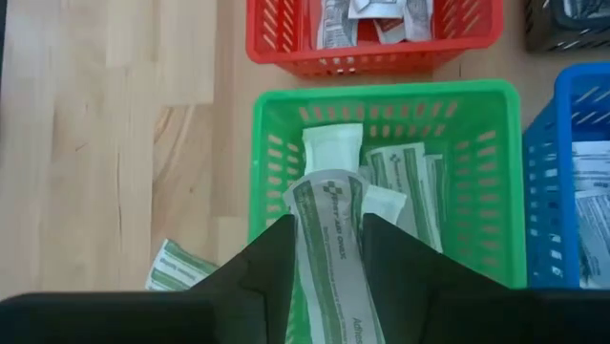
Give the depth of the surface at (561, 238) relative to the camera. 12.0 cm.
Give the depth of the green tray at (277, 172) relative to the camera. Looks like 16.4 cm.
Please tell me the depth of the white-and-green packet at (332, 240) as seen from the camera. I'd say 10.7 cm.
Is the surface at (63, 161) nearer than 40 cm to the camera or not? Yes
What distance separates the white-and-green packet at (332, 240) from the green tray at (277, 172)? It's about 6.6 cm.
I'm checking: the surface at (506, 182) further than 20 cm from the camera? No
